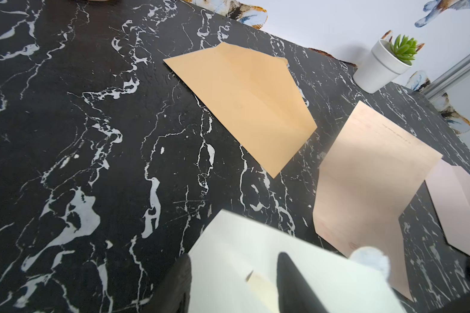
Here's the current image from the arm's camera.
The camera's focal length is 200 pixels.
Q1. Compute the x-y correction (tool frame, no approach) needed to point the gripper at the envelope @ (240,80). Use centimetres. Tell me briefly.
A1. Move 0.8 cm to the right and 3.5 cm up.

Q2. How far does the hand have to reach forward to get level with the envelope @ (240,80) (centimetres)? Tell me briefly.
A2. About 27.7 cm.

